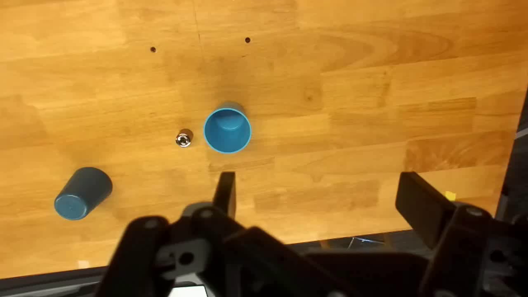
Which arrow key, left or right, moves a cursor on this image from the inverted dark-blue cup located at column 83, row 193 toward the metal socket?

Right.

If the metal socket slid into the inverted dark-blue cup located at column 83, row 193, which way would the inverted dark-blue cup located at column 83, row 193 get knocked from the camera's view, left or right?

Left.

